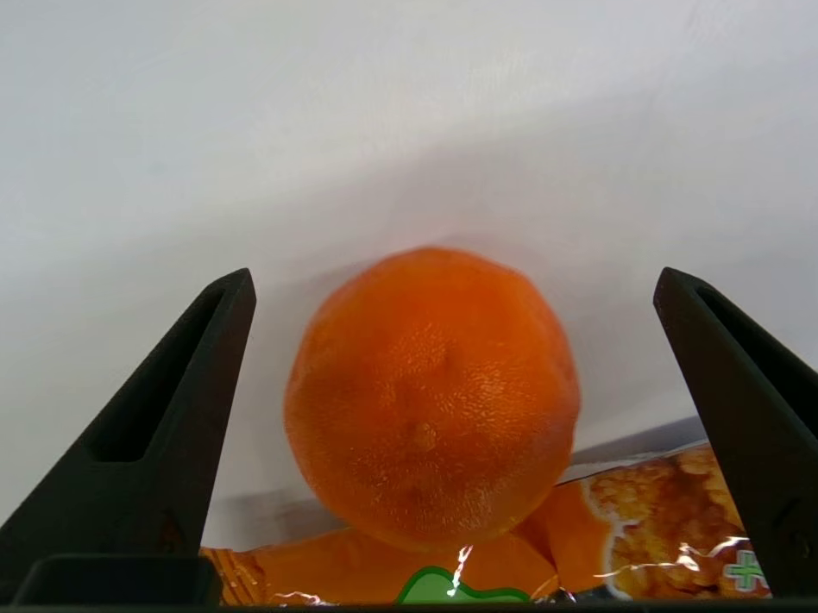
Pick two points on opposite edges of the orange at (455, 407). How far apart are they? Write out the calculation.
Real size ≈ 6.7 cm
Edge pixels: (297, 353), (571, 447)
Size in pixels = √((571 - 297)² + (447 - 353)²) = 290 px
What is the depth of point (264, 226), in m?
0.179
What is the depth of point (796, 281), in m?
0.180
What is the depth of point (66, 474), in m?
0.071
